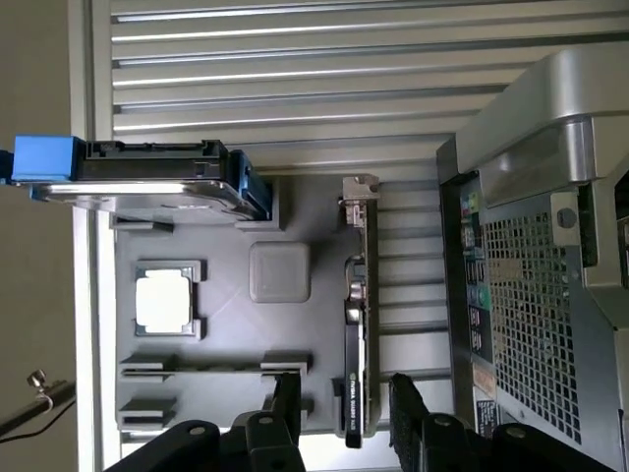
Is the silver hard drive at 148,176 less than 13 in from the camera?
Yes
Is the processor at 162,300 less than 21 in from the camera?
Yes
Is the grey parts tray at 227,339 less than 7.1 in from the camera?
No
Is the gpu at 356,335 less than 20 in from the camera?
Yes
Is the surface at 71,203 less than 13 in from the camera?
Yes
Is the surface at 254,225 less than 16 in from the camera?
Yes
